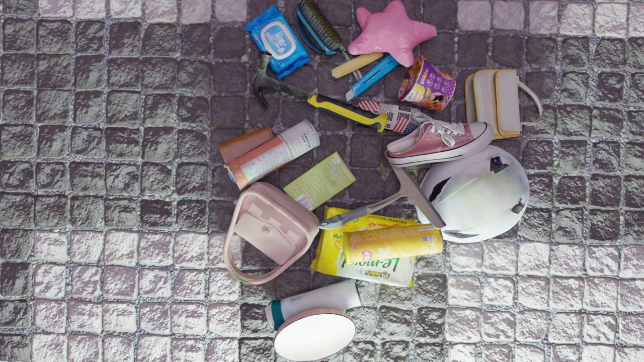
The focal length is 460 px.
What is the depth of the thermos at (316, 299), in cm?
108.5
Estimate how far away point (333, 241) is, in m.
1.048
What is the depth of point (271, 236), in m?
1.024
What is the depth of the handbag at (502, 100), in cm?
108.7
